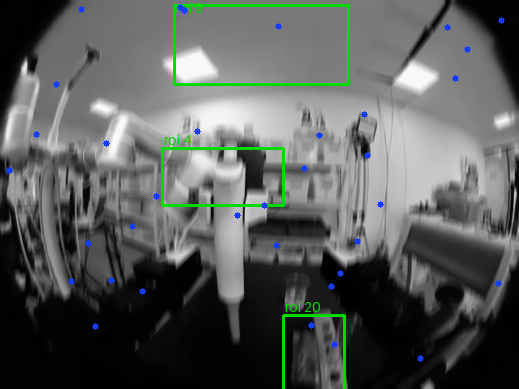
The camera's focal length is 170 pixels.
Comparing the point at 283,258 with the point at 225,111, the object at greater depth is the point at 225,111.
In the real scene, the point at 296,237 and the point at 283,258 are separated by 0.29 meters, point to point.
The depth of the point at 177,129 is 2.67 meters.
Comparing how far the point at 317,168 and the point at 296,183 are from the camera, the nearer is the point at 296,183.
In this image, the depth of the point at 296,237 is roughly 1.76 meters.
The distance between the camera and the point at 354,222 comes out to 1.58 meters.
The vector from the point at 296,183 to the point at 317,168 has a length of 0.57 meters.
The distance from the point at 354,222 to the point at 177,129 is 3.05 meters.
